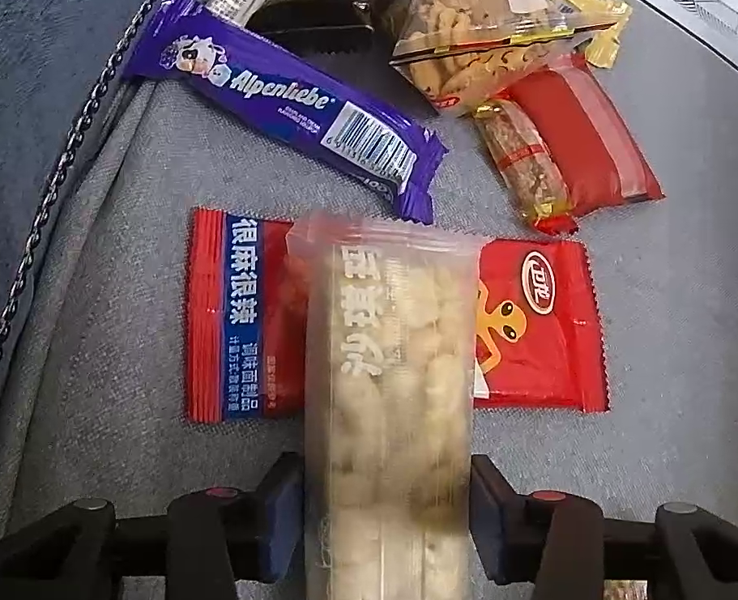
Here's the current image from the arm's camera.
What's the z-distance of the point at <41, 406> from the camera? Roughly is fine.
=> 15 cm
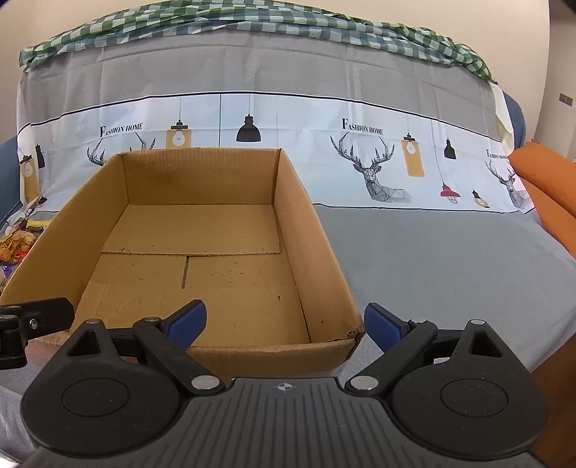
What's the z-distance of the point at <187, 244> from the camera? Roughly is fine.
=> 36 cm
